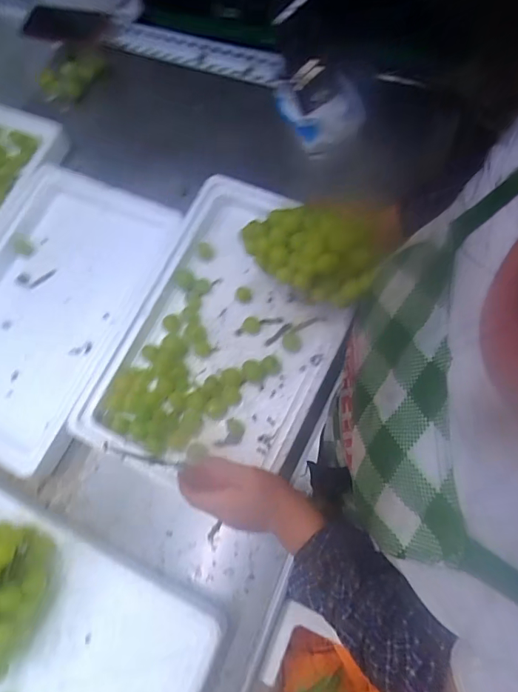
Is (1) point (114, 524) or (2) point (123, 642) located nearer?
(2) point (123, 642)

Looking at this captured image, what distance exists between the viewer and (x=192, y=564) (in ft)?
1.854

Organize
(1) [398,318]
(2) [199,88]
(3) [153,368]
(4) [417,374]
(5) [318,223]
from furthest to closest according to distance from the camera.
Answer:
(2) [199,88], (3) [153,368], (5) [318,223], (1) [398,318], (4) [417,374]

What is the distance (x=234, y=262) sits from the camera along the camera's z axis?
26.02 inches

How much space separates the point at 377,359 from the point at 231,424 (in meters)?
0.293

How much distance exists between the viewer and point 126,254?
687mm

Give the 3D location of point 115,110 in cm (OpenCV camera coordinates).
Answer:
(-27.2, -44.4, 82.2)

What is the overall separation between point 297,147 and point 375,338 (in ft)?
1.590

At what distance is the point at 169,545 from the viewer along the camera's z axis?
0.575 metres

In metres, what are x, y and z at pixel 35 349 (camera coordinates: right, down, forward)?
(-0.352, 0.005, 0.685)

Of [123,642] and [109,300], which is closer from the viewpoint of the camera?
[123,642]

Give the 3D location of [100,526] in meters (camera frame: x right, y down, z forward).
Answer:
(-0.214, 0.243, 0.588)

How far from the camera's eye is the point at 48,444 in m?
0.600

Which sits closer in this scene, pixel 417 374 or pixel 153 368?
pixel 417 374

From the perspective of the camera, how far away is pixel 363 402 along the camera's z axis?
0.351 metres

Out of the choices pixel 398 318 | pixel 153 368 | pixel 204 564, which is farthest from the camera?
pixel 153 368

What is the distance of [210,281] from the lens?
65.8cm

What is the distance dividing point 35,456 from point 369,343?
48.9cm

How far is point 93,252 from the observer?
0.709m

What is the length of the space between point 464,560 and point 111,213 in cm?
67.7

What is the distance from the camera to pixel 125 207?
0.701m

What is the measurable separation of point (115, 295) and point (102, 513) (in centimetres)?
31.6

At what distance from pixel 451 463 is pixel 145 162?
0.753m
